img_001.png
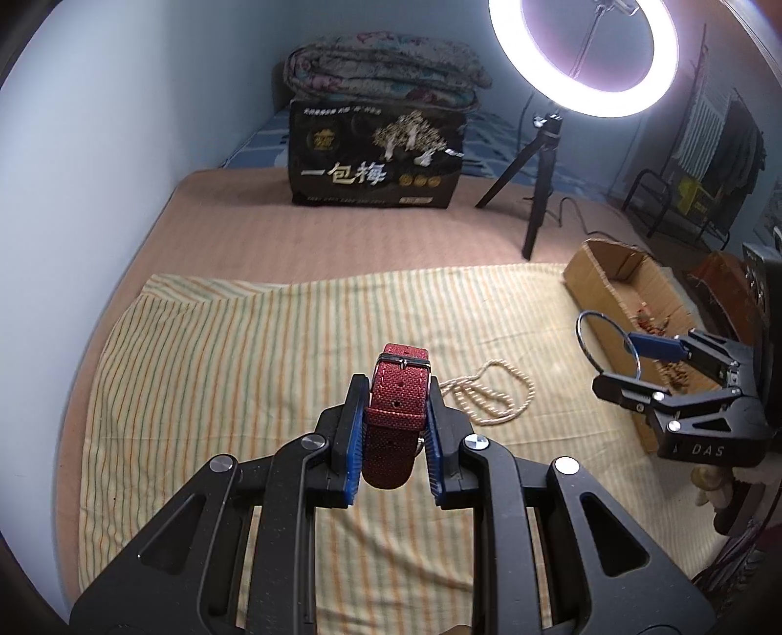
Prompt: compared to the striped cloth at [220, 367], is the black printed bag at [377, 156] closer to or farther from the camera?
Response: farther

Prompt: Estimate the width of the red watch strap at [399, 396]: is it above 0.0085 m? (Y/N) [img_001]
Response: Y

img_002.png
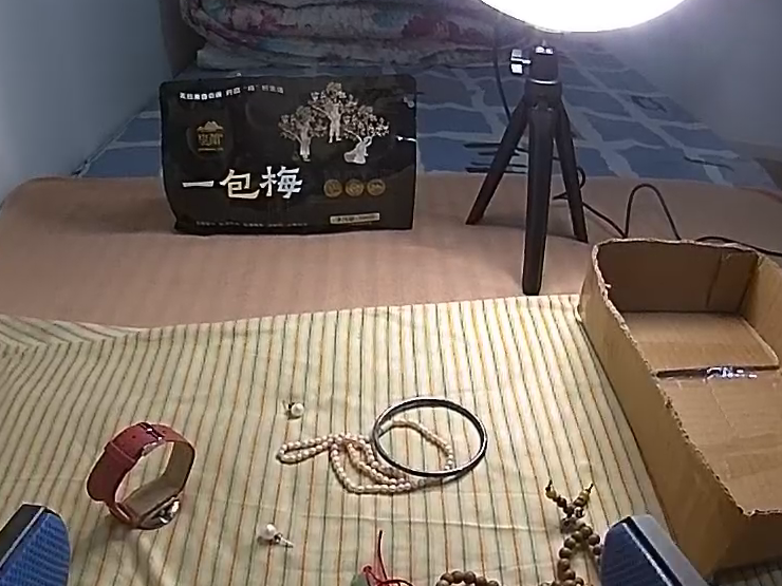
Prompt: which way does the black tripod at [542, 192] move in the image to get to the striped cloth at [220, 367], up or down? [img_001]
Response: down

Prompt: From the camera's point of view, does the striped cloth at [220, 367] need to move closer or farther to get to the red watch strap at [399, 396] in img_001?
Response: closer

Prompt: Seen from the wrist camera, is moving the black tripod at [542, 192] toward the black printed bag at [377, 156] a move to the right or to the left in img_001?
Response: left

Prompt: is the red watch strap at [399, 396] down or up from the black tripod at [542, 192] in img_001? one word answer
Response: down

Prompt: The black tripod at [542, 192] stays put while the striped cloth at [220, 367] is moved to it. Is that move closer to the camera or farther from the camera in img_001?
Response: farther

